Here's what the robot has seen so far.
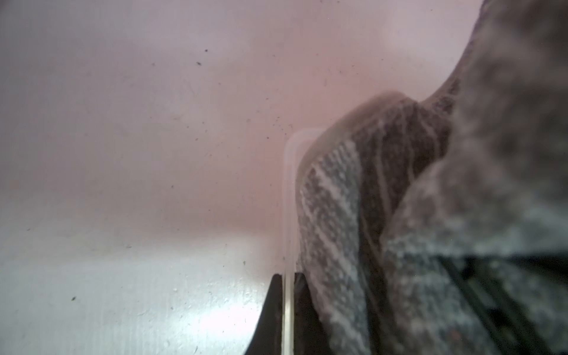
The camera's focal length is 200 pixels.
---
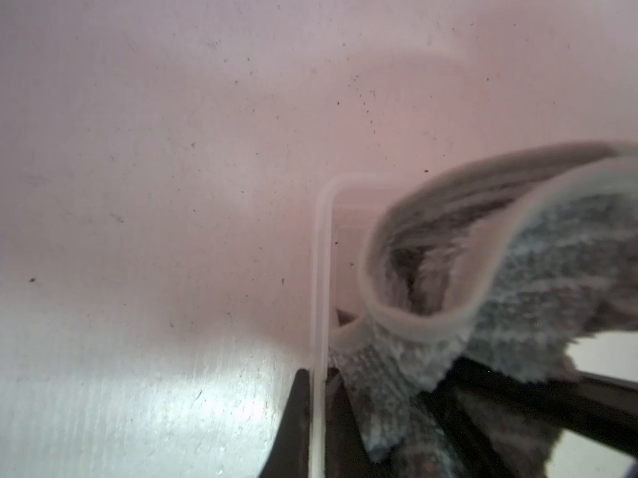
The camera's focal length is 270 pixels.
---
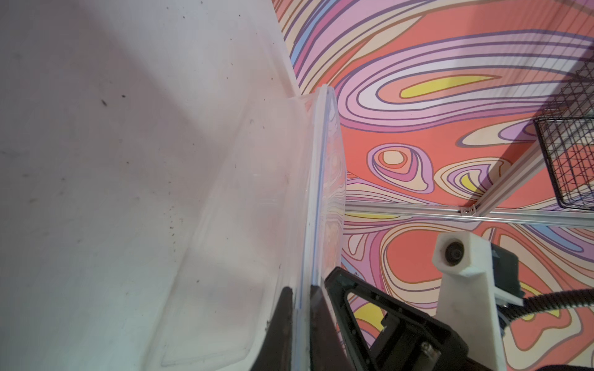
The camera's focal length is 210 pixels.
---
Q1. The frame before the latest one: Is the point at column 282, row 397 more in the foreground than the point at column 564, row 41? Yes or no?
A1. yes

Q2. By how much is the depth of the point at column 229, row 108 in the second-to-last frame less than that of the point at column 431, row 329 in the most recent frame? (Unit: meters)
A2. 0.029

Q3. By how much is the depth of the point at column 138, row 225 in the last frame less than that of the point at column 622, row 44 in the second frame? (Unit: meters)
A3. 0.086

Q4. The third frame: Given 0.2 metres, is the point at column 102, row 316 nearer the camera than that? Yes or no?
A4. yes

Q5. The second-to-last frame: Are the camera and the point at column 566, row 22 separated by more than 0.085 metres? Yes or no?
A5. yes

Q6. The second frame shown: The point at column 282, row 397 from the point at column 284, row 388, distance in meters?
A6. 0.004

